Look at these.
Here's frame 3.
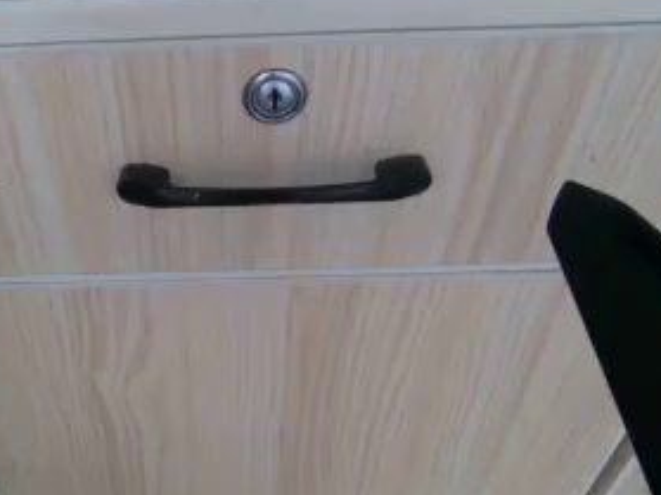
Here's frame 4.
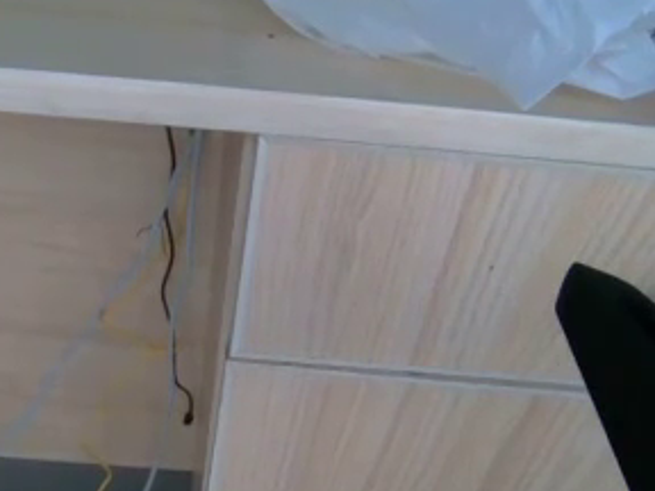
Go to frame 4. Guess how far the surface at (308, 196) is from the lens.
~31.8 centimetres
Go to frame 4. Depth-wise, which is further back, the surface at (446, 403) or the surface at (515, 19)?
the surface at (446, 403)
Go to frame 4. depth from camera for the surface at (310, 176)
~31.2 centimetres
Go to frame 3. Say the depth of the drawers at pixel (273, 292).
~39.4 centimetres
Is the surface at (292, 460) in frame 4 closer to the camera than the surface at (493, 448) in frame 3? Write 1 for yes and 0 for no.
1
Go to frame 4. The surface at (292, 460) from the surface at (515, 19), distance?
~27.8 centimetres
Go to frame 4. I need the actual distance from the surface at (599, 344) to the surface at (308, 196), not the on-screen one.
~20.2 centimetres
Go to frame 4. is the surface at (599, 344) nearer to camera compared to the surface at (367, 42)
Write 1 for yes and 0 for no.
1
